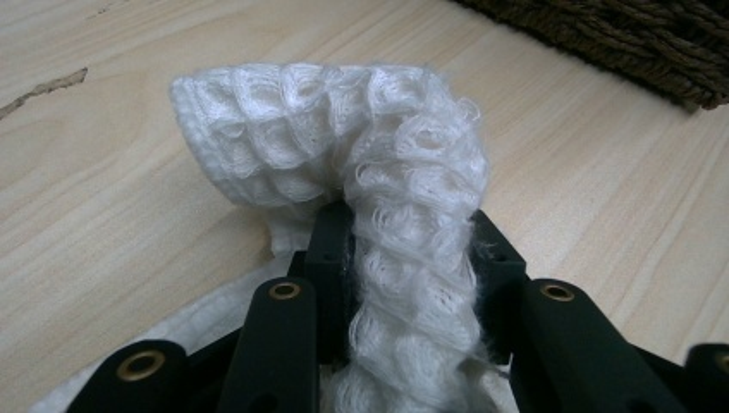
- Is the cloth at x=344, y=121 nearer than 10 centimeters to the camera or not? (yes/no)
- yes
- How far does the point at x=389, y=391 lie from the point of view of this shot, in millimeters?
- about 62 millimeters
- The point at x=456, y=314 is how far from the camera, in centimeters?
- about 6.2 centimeters
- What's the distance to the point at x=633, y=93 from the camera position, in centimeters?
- about 16.3 centimeters
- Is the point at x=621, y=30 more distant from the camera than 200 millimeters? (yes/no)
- no
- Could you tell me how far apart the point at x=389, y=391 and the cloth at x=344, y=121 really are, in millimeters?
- about 50 millimeters
